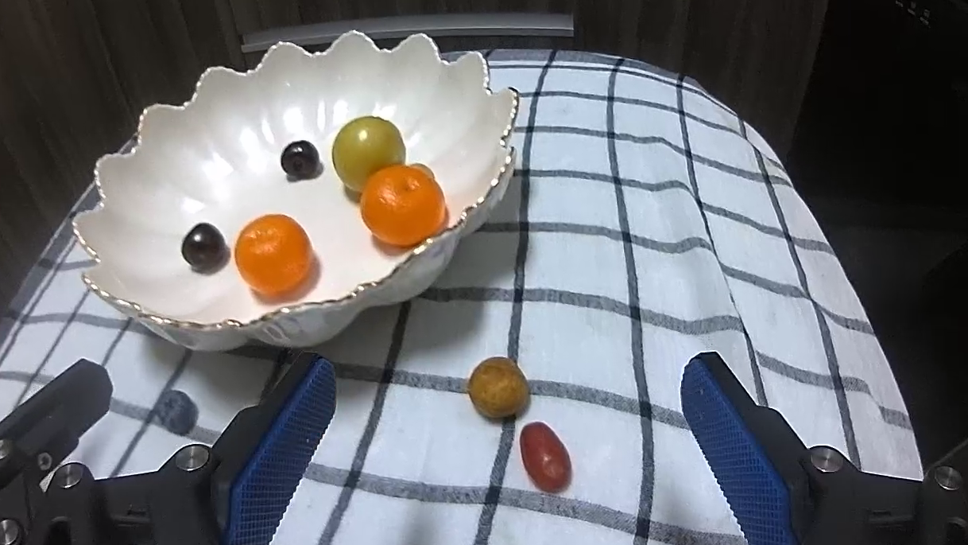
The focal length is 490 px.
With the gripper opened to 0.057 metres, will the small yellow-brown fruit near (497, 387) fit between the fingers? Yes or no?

yes

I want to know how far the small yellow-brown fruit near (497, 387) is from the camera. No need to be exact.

19 centimetres

